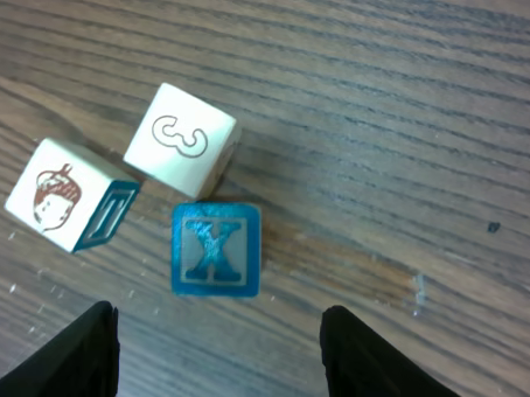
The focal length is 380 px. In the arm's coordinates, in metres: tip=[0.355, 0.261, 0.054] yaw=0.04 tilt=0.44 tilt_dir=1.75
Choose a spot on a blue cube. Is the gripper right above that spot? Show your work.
Blue cube: pixel (215, 262)
Spot straight below the gripper: (234, 292)
Gap right in the picture ≈ -0.007 m
Gap up in the picture ≈ 0.010 m
Picture right, in the arm's axes = (cos(yaw), sin(yaw)) = (cos(0.04), sin(0.04)) = (0.999, 0.040)
Picture up, in the arm's axes = (-sin(yaw), cos(yaw)) = (-0.040, 0.999)
Move = gap right × picture right + gap up × picture up = -0.007 × (0.999, 0.040) + 0.010 × (-0.040, 0.999) = (-0.007, 0.010) m
Target = tip + move = (0.355, 0.261) + (-0.007, 0.010) = (0.348, 0.271) m
Length of the move = √((-0.007)² + 0.010²) = 0.012 m
Lined up (within 0.02 m)? 0.012 < 0.02, so yes
